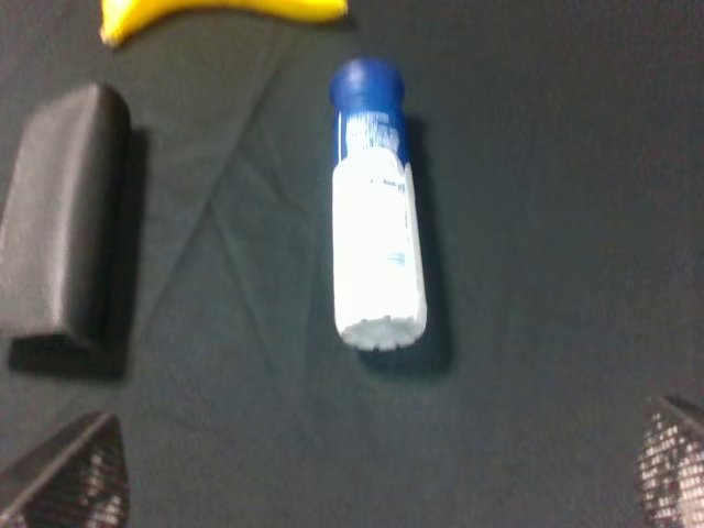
Operator: So which is further, point (x=366, y=473) or point (x=246, y=257)?
Robot: point (x=246, y=257)
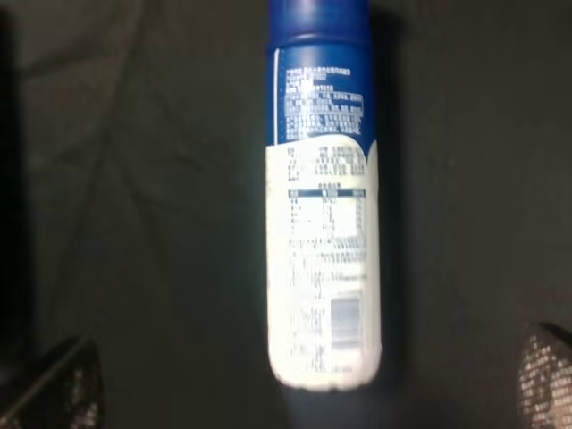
Operator: So which is further, the bottle at (x=323, y=232) or point (x=453, y=231)?
Robot: point (x=453, y=231)
